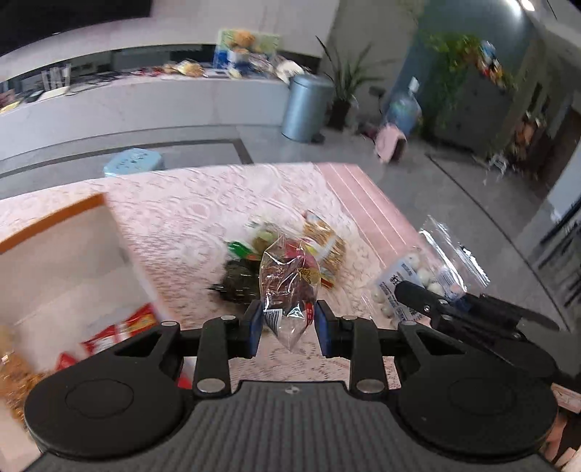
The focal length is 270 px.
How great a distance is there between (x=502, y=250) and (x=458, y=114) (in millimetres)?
1513

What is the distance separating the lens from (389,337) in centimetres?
9.0

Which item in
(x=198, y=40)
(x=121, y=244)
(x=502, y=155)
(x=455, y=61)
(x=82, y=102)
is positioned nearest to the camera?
(x=121, y=244)

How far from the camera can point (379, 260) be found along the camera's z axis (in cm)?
41.2

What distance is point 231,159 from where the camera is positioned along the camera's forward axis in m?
1.288

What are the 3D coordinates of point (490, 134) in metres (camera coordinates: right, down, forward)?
(2.419, -1.317, 2.449)

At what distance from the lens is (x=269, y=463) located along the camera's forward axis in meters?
0.040

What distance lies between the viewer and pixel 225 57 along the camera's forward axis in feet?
4.520

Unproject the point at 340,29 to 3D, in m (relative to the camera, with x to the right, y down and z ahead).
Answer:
(0.350, -1.533, 1.490)

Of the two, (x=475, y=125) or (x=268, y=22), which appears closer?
(x=268, y=22)

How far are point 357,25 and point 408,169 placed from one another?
3.828ft

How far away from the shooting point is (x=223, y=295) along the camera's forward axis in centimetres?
29.6

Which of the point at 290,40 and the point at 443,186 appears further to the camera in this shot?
the point at 443,186

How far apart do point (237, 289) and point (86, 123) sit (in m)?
1.580

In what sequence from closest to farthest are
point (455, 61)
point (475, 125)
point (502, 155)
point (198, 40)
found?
point (198, 40) → point (455, 61) → point (475, 125) → point (502, 155)

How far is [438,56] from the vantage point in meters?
1.761

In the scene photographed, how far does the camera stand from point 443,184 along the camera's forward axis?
173.1 centimetres

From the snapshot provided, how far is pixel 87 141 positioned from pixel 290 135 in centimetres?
125.6

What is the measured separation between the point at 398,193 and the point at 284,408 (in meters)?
1.558

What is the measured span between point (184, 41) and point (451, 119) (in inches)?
93.06

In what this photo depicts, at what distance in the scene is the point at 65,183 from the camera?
925mm

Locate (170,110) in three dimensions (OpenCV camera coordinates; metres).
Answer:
(-0.705, -0.763, 1.325)

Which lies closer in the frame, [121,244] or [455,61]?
[121,244]
